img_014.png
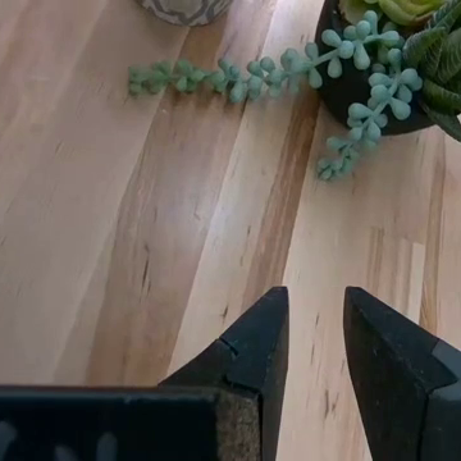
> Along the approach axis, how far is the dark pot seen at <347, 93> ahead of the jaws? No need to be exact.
134 mm ahead.
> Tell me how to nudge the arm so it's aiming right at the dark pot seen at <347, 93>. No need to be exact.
Approximately 23 mm to the right and 51 mm up.
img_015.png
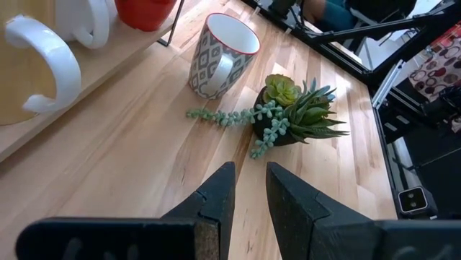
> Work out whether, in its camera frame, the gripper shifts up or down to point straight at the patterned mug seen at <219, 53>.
Up, in its own frame.
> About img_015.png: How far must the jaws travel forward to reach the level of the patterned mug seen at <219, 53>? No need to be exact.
216 mm from the fingertips.
